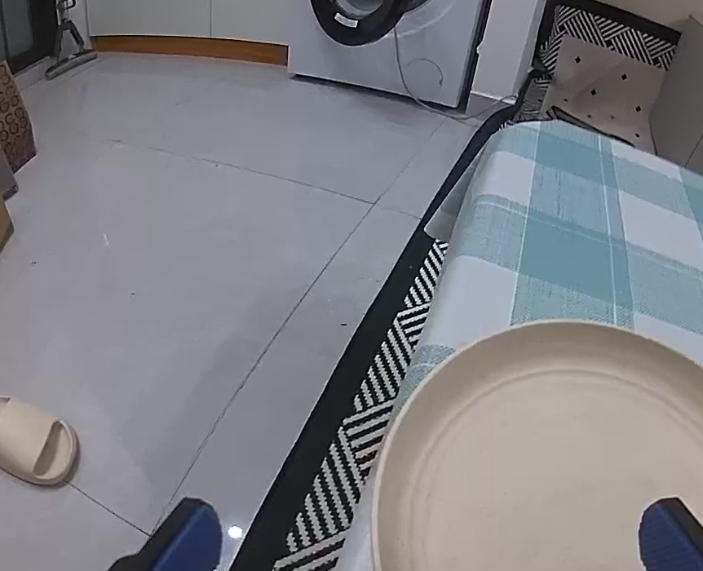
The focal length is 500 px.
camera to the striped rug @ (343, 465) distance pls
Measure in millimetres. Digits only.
649
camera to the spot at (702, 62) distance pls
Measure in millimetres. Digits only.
1110
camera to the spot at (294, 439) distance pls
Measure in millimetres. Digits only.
692
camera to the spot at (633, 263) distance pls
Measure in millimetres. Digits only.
297
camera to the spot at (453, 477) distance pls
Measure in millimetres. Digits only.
180
